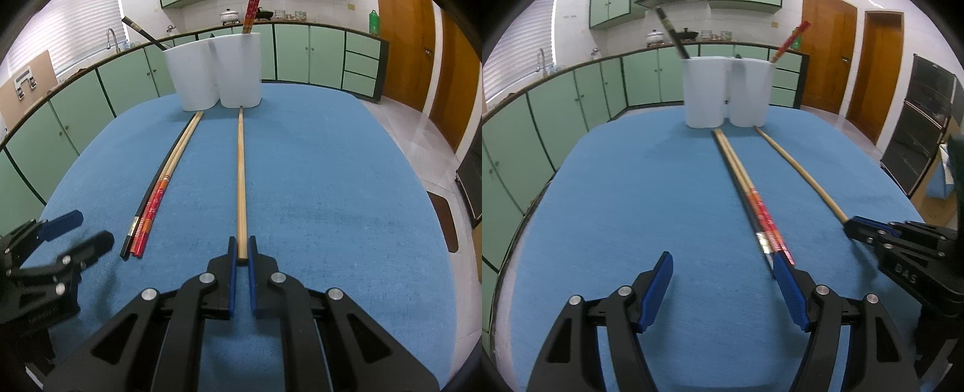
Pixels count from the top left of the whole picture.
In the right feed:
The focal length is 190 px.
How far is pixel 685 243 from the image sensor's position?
5.70 inches

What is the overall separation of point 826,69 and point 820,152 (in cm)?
261.3

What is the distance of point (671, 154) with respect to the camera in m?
0.23

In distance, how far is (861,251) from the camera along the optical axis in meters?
0.14

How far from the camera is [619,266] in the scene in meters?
0.12

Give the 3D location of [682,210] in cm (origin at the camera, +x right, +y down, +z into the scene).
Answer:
(-3.6, 0.6, 16.7)

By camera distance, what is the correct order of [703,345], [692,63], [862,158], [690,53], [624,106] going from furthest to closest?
[624,106] → [690,53] → [862,158] → [692,63] → [703,345]

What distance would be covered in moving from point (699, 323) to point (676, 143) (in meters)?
0.23

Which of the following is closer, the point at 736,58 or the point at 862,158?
the point at 736,58

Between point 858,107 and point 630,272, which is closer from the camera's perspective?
point 630,272

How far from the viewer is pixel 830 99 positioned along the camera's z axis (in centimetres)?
204.4

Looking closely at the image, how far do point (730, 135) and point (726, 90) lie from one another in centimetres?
7.5

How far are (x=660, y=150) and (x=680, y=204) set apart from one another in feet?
0.36

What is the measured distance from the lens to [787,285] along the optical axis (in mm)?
87

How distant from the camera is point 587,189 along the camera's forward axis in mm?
182

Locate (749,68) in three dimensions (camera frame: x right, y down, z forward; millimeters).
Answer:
(40, -197, 213)

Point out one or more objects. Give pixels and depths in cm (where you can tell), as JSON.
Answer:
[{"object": "dark chopstick", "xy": [671, 31]}, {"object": "dark oven", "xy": [918, 120]}, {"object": "blue tablecloth", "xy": [632, 196], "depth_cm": 17.8}, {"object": "white two-compartment holder", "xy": [725, 90], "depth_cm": 24.5}, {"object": "plain wooden chopstick", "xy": [801, 171], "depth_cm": 21.3}]

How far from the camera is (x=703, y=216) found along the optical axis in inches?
6.45
